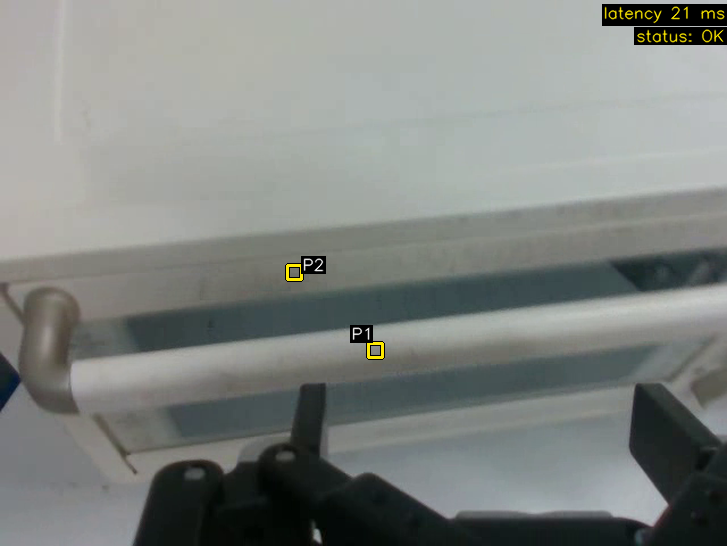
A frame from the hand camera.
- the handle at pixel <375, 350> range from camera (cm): 28.1
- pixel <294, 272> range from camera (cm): 31.0
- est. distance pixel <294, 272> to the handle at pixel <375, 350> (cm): 5.6
